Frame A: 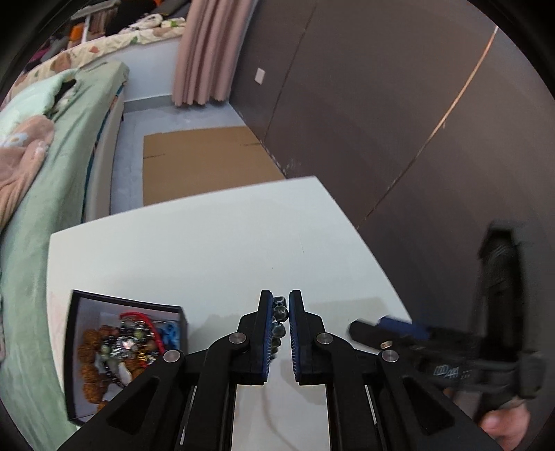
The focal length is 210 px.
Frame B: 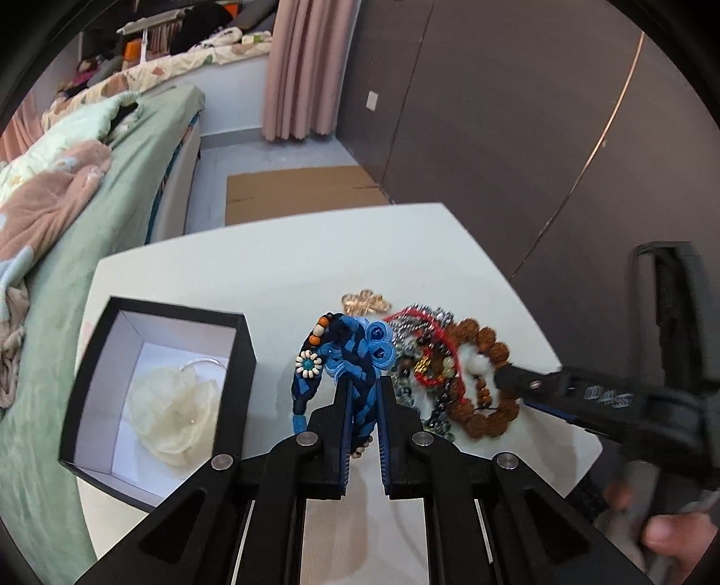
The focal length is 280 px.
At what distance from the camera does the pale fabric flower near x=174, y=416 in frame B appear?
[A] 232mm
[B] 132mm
[B]
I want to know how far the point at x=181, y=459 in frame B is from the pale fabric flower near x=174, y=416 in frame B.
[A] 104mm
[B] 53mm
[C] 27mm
[C]
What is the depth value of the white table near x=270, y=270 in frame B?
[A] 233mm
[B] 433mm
[A]
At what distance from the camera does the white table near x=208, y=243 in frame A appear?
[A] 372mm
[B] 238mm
[B]
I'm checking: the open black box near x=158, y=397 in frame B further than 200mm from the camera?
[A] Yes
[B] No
[B]
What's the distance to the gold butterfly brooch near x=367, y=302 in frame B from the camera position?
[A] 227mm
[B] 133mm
[A]
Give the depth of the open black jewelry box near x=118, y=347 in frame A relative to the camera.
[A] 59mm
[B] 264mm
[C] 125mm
[C]
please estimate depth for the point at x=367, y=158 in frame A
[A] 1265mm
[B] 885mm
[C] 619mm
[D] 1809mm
[C]
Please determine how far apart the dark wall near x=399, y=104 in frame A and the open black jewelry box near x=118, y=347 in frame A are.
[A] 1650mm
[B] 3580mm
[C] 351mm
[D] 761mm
[D]
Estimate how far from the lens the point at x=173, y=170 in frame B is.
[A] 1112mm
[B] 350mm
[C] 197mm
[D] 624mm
[D]
